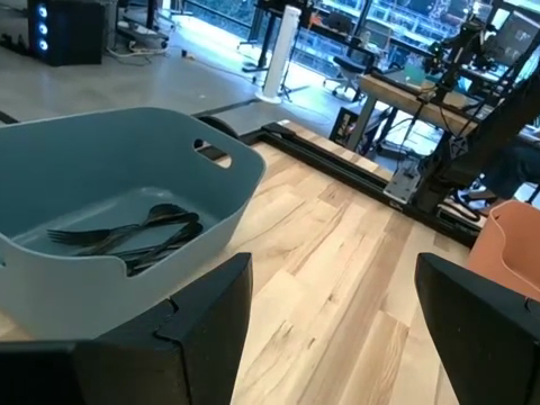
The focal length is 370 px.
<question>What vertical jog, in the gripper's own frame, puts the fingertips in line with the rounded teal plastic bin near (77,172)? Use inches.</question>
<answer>1.8 inches down</answer>
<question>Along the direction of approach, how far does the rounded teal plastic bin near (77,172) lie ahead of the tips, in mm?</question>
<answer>About 286 millimeters</answer>
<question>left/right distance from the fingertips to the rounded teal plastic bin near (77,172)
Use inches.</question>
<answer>10.1 inches left</answer>
